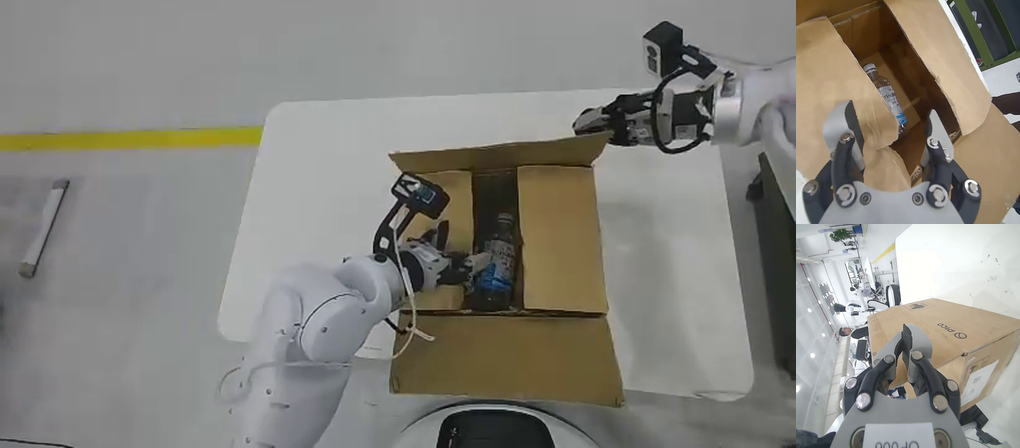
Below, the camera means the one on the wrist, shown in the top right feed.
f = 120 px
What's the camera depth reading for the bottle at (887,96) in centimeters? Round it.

I'd estimate 26 cm.

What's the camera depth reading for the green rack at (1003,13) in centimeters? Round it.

I'd estimate 95 cm.

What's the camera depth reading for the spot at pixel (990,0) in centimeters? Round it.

I'd estimate 86 cm.

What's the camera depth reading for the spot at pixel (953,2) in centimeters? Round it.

I'd estimate 101 cm.

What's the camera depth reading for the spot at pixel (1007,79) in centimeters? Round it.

I'd estimate 168 cm.

